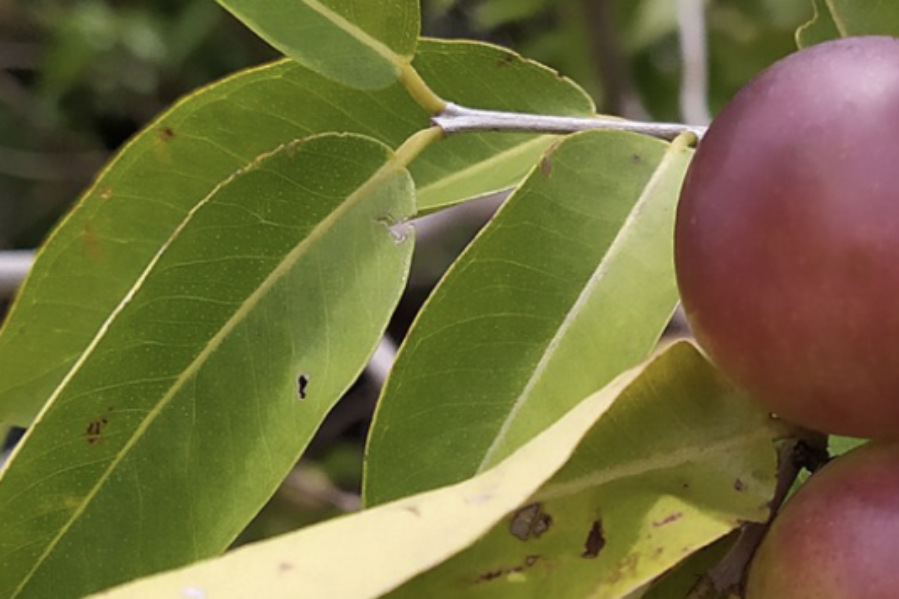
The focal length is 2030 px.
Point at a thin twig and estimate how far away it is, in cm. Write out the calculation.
Pixel: (547, 125)
Edges: (433, 118), (702, 128)
Size in the image = sqrt((702 - 433)^2 + (128 - 118)^2) = 269 px
Physical size: about 2.1 cm
Distance from the camera = focal length * physical size / size in the image = 2030 * 2.1 / 269 = 15.8 cm
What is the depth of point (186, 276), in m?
0.14
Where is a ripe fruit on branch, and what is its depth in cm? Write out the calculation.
Pixel: (866, 238)
Edges: (845, 433), (883, 39)
Size in the image = sqrt((883 - 845)^2 + (433 - 39)^2) = 396 px
Physical size: about 2.5 cm
Distance from the camera = focal length * physical size / size in the image = 2030 * 2.5 / 396 = 12.8 cm
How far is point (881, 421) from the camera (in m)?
0.13
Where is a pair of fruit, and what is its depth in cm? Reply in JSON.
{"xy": [893, 345], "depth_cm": 12.8}
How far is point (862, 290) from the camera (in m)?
0.13
